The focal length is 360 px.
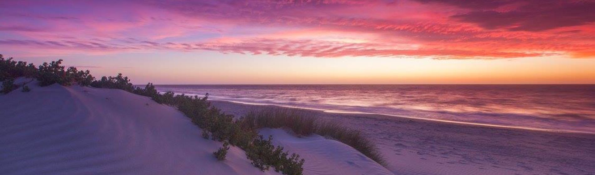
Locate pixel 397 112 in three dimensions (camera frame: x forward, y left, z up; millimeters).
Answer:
(25641, -7059, -1773)

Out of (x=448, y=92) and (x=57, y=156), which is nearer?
(x=57, y=156)

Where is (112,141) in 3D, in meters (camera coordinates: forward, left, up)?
(3.61, 1.83, -0.53)

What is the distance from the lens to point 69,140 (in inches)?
140

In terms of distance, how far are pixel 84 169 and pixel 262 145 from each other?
237 centimetres

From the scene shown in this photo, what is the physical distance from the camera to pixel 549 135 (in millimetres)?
15445

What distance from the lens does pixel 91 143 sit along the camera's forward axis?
3.49 metres

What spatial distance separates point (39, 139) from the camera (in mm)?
3580

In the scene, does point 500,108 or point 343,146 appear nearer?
point 343,146

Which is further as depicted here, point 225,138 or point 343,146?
point 343,146

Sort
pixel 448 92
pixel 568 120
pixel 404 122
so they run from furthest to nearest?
pixel 448 92
pixel 568 120
pixel 404 122

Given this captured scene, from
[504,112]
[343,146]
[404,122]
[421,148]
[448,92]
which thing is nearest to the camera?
[343,146]

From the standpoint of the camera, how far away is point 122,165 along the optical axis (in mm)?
3242

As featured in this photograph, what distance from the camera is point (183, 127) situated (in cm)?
459

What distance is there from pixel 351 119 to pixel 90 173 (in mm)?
16595

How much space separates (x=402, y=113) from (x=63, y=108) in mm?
22756

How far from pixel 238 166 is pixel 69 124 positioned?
1813 millimetres

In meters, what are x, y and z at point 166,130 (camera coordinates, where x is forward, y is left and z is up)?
(4.33, 1.55, -0.52)

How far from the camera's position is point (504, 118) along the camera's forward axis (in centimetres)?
2328

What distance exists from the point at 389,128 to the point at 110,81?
12539 millimetres

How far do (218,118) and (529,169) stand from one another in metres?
8.42

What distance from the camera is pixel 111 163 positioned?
3242mm

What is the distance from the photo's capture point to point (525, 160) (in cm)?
1032
